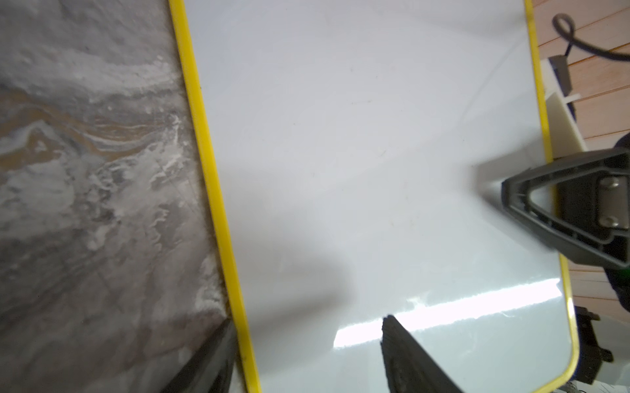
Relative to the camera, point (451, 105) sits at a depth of 13.9 cm.
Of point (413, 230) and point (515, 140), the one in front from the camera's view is point (413, 230).
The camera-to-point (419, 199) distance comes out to 13.1 cm.
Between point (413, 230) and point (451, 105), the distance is 7.9 cm.
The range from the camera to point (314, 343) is 11.4 cm.
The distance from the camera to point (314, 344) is 11.4 cm.
